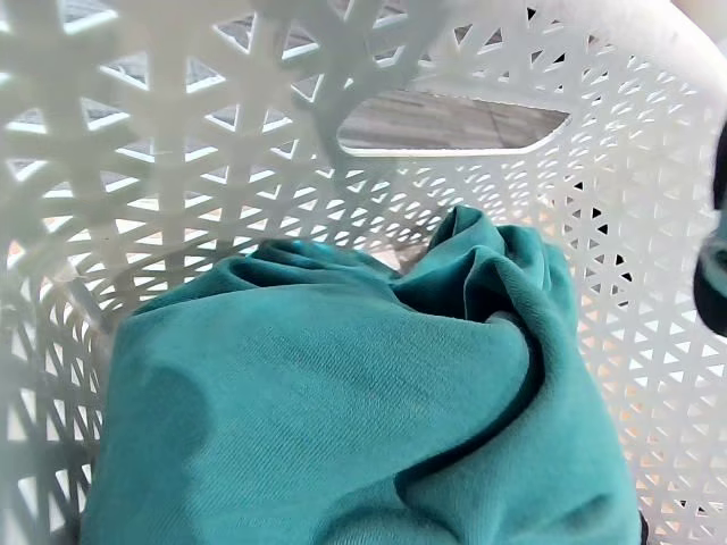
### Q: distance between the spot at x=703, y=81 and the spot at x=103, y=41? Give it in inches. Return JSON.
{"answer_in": 7}

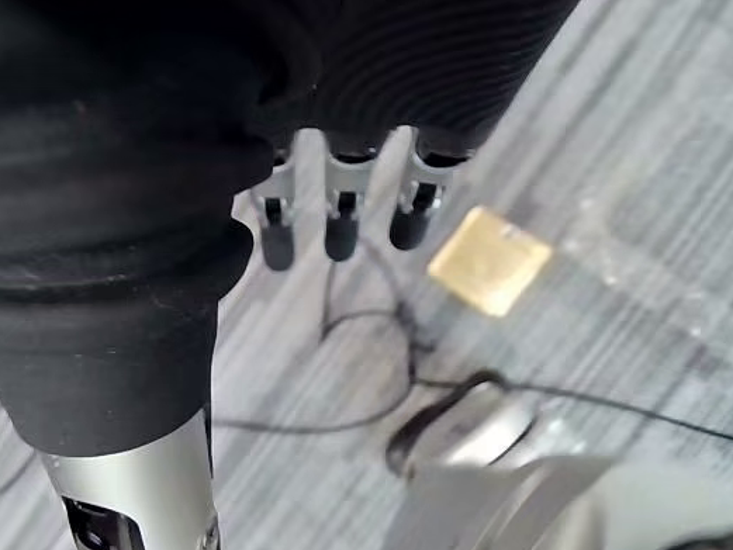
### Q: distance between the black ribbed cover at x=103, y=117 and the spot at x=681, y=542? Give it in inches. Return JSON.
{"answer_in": 10}

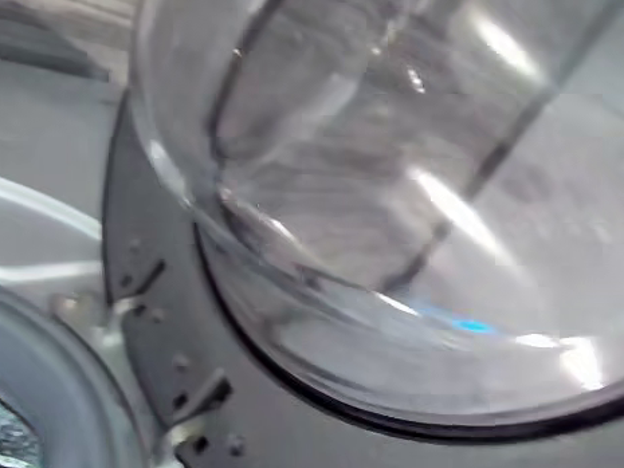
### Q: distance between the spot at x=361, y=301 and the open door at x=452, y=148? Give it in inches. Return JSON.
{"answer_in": 4}

